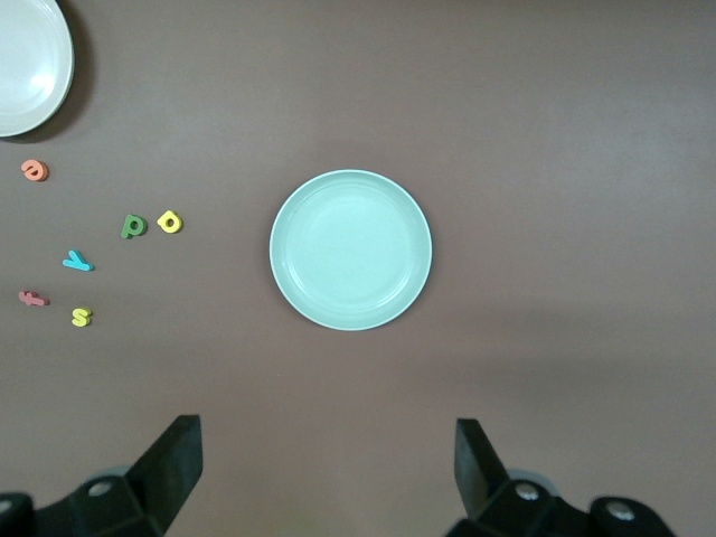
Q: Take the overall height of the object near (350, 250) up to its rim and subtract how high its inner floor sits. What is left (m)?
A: 0.022
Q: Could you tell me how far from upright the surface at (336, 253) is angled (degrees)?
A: 89
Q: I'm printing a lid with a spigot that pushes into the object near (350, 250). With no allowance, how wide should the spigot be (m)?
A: 0.187
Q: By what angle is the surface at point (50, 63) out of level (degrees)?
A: 9
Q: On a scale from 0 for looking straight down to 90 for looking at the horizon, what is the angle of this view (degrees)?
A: 9
